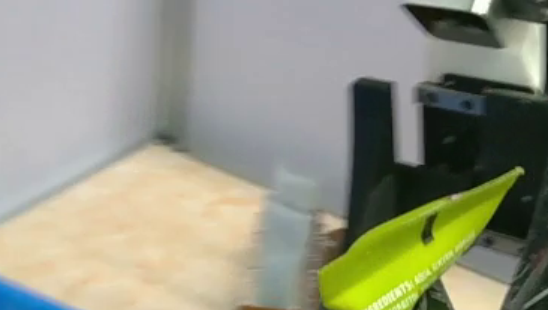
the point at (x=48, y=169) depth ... 0.852 m.
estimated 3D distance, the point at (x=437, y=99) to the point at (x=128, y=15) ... 0.642 m.
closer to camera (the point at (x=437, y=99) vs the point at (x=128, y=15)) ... The point at (x=437, y=99).
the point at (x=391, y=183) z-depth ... 0.324 m.
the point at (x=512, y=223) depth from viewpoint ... 0.317 m.
